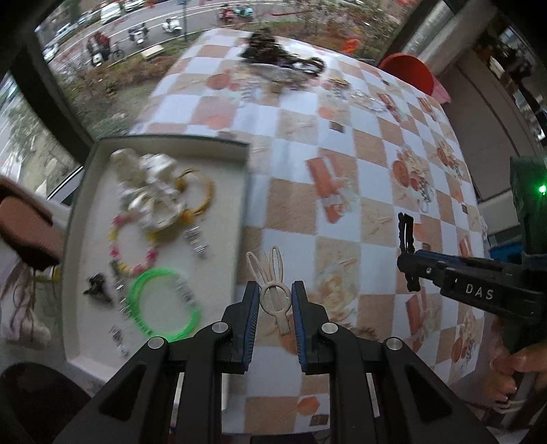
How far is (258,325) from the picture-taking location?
213mm

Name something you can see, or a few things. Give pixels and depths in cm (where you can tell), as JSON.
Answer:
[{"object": "beige rabbit-ear hair clip", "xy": [273, 287], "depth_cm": 12.5}, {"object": "red chair", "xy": [410, 71]}, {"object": "green bangle", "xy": [164, 303]}, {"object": "black clip", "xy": [404, 232], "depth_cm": 19.0}, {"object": "tray", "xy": [241, 190]}, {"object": "orange ring", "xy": [202, 194]}]

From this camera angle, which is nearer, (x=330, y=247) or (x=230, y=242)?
(x=230, y=242)

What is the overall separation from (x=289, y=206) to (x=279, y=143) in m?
0.094

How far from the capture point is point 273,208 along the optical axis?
0.247 m

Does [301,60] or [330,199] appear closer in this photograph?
[330,199]

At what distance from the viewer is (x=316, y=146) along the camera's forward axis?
28.4 centimetres

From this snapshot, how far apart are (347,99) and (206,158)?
0.295 m

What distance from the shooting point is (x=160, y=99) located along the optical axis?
0.253 metres

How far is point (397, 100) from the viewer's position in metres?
0.382

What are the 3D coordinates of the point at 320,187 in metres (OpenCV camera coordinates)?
(0.059, -0.060, 0.268)

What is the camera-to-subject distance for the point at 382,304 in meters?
0.245

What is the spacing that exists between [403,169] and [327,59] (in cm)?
32.9

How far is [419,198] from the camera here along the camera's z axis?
0.305 m

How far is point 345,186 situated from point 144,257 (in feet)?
0.877

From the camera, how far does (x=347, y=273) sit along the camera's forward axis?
24.6 centimetres

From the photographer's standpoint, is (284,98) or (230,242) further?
(284,98)

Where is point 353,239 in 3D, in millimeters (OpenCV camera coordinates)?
(100, 8, 259)
